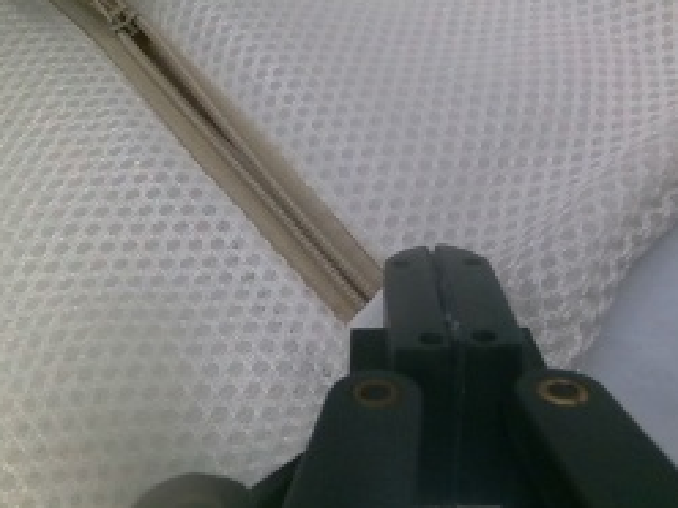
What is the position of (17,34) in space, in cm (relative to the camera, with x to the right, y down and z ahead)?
(-8.8, -6.1, 17.0)

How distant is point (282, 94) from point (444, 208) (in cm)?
5.6

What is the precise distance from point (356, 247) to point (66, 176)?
6.2 centimetres

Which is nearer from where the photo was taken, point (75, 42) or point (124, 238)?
point (124, 238)

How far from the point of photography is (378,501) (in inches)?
2.02

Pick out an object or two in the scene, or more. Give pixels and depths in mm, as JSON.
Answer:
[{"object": "zipper slider", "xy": [110, 6], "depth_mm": 166}]

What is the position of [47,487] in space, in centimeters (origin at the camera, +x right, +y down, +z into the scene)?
(-4.2, 3.4, 8.9)

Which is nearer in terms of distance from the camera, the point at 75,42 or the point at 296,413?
the point at 296,413

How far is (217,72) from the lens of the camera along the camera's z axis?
15.2 cm

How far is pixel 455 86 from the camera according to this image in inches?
5.41

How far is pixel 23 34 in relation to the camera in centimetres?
17.0

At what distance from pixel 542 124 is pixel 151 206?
0.262ft

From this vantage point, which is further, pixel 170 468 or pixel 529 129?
pixel 529 129

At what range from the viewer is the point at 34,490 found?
0.089m

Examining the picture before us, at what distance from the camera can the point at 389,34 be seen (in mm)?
151

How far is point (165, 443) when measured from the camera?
0.089 m

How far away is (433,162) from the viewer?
11.6cm
